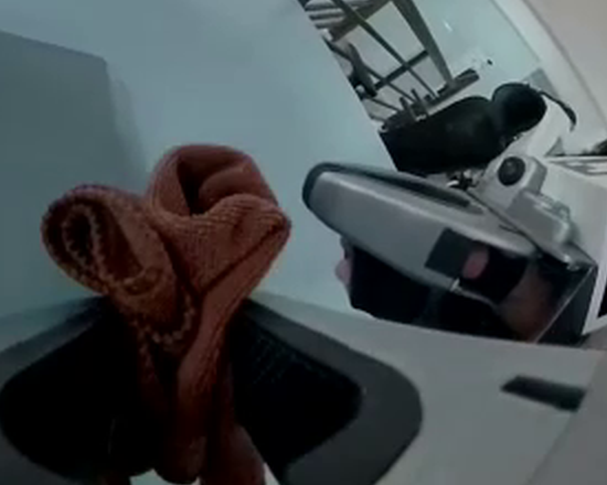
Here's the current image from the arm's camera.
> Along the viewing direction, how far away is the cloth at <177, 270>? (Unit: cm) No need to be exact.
8
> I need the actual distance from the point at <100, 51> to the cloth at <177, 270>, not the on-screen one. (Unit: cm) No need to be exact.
19
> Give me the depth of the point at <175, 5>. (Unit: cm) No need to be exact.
27
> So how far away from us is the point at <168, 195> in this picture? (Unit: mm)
92
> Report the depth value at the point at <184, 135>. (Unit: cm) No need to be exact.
22
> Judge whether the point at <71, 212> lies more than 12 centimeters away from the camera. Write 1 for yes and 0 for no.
0
